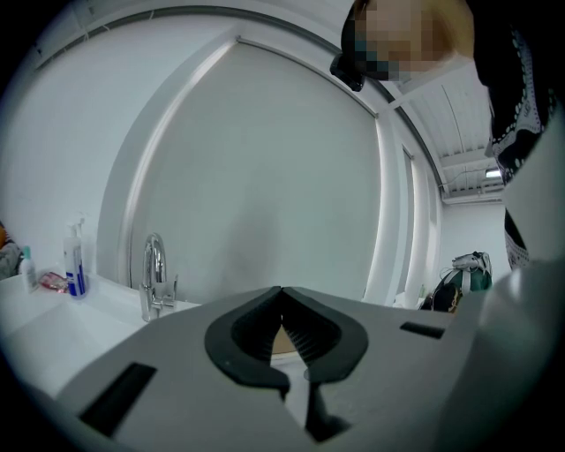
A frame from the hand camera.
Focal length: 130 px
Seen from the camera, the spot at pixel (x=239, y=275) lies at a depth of 0.57 m.
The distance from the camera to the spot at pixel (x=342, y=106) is 0.85 m.
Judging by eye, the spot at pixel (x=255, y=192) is 0.60 m from the camera.
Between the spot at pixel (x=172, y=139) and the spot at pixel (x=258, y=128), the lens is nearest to the spot at pixel (x=172, y=139).
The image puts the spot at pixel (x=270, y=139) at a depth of 0.62 m.
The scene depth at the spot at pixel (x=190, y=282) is 0.48 m.
